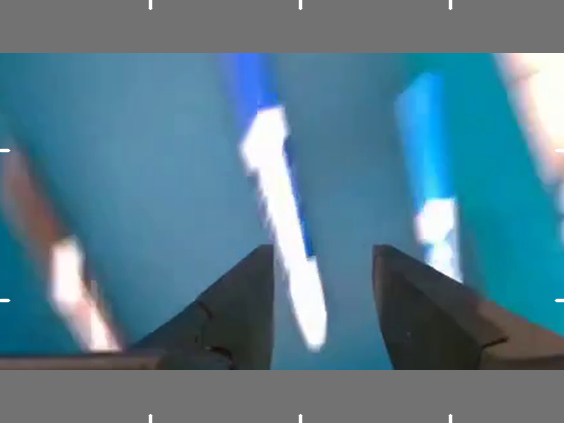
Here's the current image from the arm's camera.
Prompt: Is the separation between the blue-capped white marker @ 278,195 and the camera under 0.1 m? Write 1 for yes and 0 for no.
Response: 0

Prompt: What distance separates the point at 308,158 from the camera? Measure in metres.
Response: Maybe 0.17 m.

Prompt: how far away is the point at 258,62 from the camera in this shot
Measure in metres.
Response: 0.16 m, roughly.

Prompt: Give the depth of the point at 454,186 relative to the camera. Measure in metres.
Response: It's about 0.17 m away.

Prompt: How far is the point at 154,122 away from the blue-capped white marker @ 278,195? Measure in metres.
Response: I get 0.06 m.

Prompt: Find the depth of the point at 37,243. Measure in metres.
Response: 0.19 m from the camera.

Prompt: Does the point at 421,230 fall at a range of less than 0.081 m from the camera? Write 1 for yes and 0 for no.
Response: 0

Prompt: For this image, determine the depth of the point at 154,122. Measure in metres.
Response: About 0.17 m.

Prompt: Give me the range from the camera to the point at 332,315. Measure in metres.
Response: 0.19 m.

